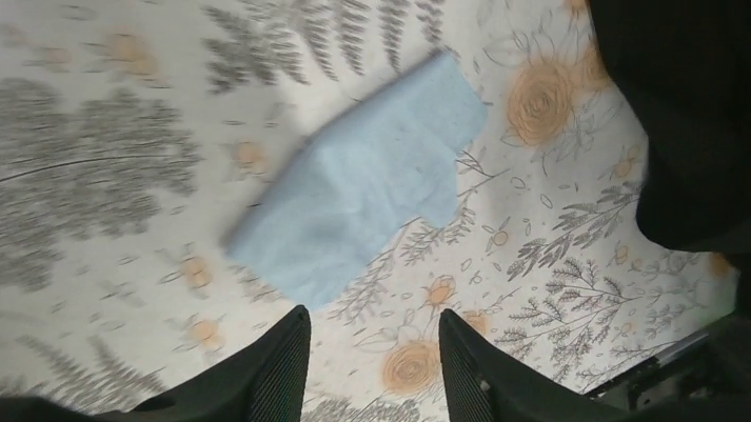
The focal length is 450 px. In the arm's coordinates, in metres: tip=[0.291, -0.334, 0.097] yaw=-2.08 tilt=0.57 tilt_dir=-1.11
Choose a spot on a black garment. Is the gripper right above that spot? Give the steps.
Black garment: at (734, 127)
Where the gripper would land: (315, 224)
Error right in the image ≈ 0.239 m
Error up in the image ≈ 0.043 m
Image right, in the arm's axes = (cos(yaw), sin(yaw)) = (cos(-2.08), sin(-2.08)) = (-0.487, -0.873)
Image up, in the arm's axes = (-sin(yaw), cos(yaw)) = (0.873, -0.487)
Move = error right × image right + error up × image up = 0.239 × (-0.487, -0.873) + 0.043 × (0.873, -0.487) = (-0.079, -0.230) m
Goal = tip + move = (0.291, -0.334) + (-0.079, -0.230) = (0.212, -0.564) m
Distance to move = √((-0.079)² + (-0.230)²) = 0.243 m
Lined up (within 0.02 m)? 0.243 ≥ 0.02, so no
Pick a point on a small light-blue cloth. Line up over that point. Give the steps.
Small light-blue cloth: at (361, 195)
Where the gripper would land: (315, 224)
Error right in the image ≈ 0.024 m
Error up in the image ≈ 0.013 m
Image right, in the arm's axes = (cos(yaw), sin(yaw)) = (cos(-2.08), sin(-2.08)) = (-0.487, -0.873)
Image up, in the arm's axes = (-sin(yaw), cos(yaw)) = (0.873, -0.487)
Move = error right × image right + error up × image up = 0.024 × (-0.487, -0.873) + 0.013 × (0.873, -0.487) = (0.000, -0.027) m
Goal = tip + move = (0.291, -0.334) + (0.000, -0.027) = (0.291, -0.361) m
Distance to move = √(0.000² + (-0.027)²) = 0.027 m
Already lined up (within 0.02 m)? 0.027 ≥ 0.02, so no
